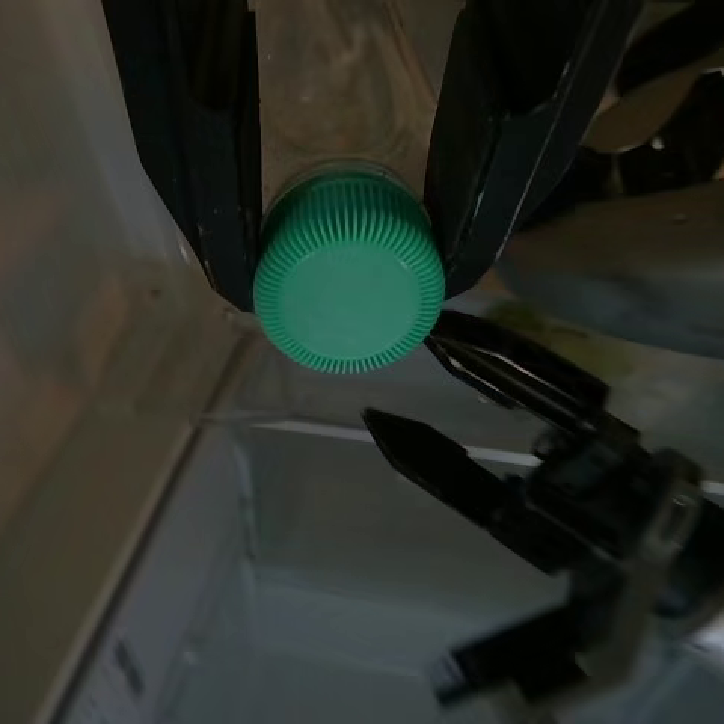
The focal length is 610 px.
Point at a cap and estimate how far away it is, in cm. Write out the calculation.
Position in the image: (349, 288)
Edge pixels: (257, 270), (442, 270)
Size in pixels = 442 − 257 = 185 px
Actual size ≈ 2.7 cm
Depth = focal length × actual size / size in pixels = 610 × 2.7 / 185 = 8.9 cm
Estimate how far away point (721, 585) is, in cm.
20.8
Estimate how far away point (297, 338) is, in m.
0.097
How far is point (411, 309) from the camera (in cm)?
9.3
